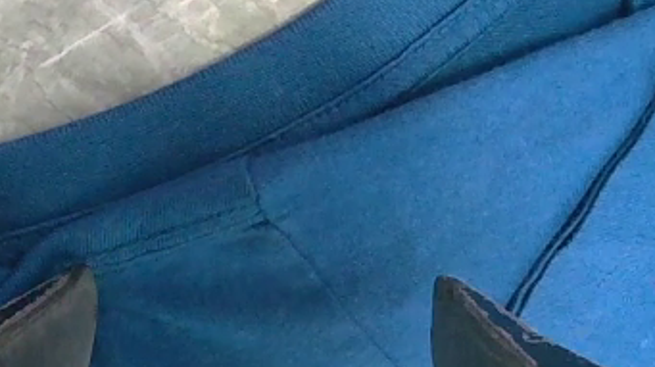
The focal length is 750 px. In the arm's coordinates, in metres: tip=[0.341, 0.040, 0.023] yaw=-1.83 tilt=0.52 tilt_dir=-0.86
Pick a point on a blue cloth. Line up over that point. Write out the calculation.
Blue cloth: at (606, 95)
Going straight down, the gripper lands at: (246, 263)
Gap right in the image: about 0.077 m
Gap up in the image: about 0.032 m
Image right, in the arm's axes = (cos(yaw), sin(yaw)) = (cos(-1.83), sin(-1.83)) = (-0.256, -0.967)
Image up, in the arm's axes = (-sin(yaw), cos(yaw)) = (0.967, -0.256)
Move = gap right * image right + gap up * image up = 0.077 * (-0.256, -0.967) + 0.032 * (0.967, -0.256) = (0.011, -0.083) m
Target = tip + move = (0.341, 0.040) + (0.011, -0.083) = (0.352, -0.043) m
Distance to move = sqrt(0.011^2 + (-0.083)^2) = 0.084 m
Lined up before moving (within 0.02 m)? 0.084 >= 0.02, so no
